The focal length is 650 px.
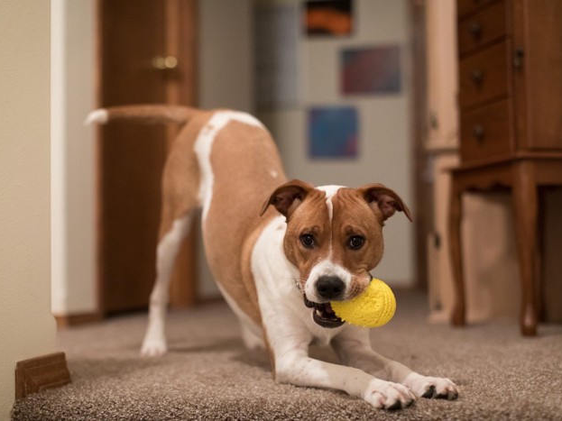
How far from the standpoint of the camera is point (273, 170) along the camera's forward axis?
2.42m

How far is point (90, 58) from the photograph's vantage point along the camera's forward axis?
12.3 ft

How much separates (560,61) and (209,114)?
57.6 inches

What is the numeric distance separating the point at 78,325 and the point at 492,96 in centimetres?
244

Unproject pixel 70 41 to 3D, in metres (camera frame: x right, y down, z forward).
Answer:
(-1.17, -0.94, 3.58)

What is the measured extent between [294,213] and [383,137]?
4312mm

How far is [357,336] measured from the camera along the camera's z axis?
6.51ft

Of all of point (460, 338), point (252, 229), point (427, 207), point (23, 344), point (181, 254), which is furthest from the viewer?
point (427, 207)

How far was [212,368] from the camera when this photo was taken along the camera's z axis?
7.09 feet

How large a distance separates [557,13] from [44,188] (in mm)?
2128

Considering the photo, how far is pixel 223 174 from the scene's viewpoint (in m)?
2.44

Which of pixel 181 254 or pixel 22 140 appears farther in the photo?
pixel 181 254

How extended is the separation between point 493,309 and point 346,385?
6.29 ft

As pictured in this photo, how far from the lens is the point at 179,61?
15.1 feet

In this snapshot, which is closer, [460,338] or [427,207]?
[460,338]

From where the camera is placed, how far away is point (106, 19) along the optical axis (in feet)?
13.0

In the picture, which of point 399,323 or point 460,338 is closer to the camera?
point 460,338

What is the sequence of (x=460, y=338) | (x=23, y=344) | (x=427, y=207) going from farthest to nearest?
1. (x=427, y=207)
2. (x=460, y=338)
3. (x=23, y=344)

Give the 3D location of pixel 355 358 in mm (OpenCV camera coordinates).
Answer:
(226, 448, 1969)

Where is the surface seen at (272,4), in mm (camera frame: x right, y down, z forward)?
(-78, -1977, 6242)

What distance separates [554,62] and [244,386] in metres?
1.86

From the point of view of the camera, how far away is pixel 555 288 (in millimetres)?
3257

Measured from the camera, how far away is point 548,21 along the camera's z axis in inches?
106
